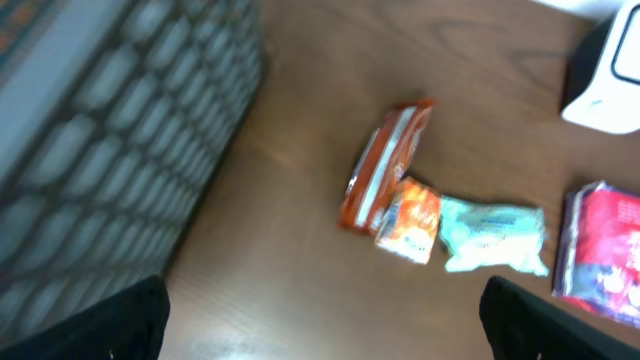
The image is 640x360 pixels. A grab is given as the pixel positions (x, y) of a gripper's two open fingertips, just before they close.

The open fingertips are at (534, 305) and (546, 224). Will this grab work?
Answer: No

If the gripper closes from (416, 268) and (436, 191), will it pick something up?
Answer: Yes

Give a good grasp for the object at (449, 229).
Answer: [[414, 268], [435, 190]]

